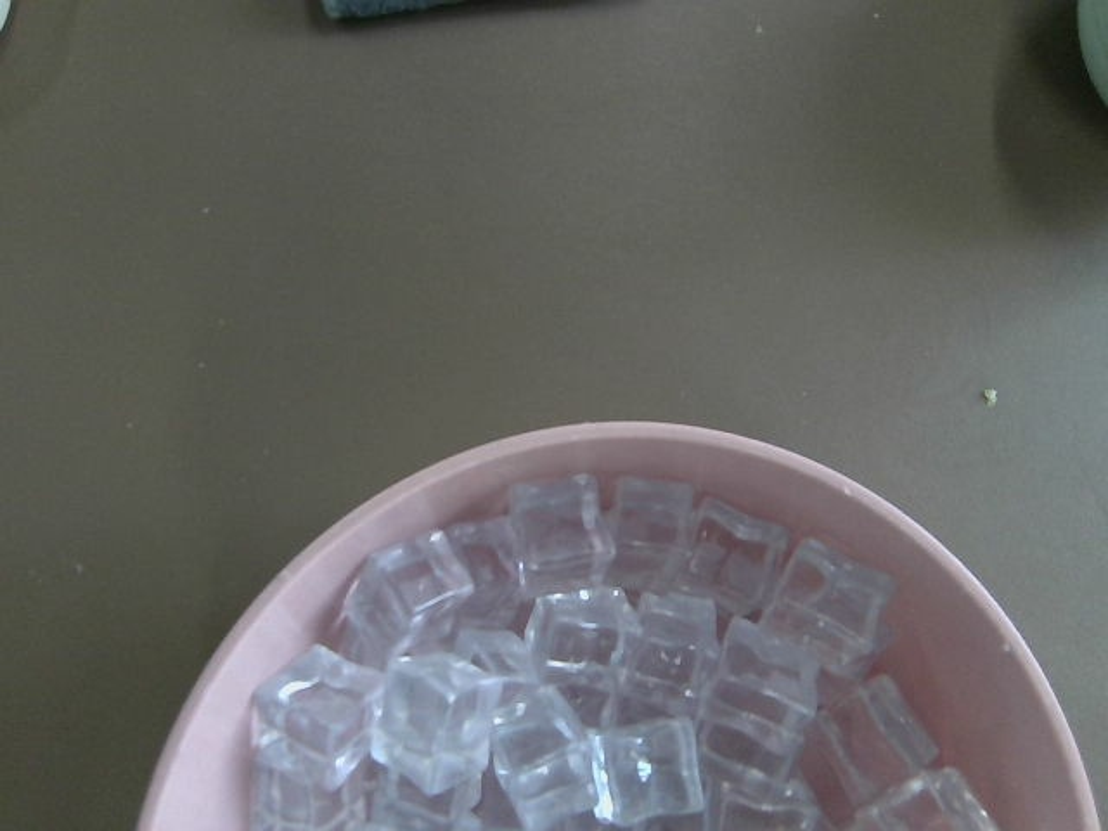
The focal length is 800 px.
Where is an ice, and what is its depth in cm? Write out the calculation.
Pixel: (433, 727)
Endpoints: (382, 710), (489, 736)
Size in the image = √((489 − 382)² + (736 − 710)²) = 110 px
Physical size ≈ 2.6 cm
Distance = focal length × physical size / size in the image = 800 × 2.6 / 110 = 18.9 cm
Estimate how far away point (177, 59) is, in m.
0.281
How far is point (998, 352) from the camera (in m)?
0.287
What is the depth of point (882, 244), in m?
0.290
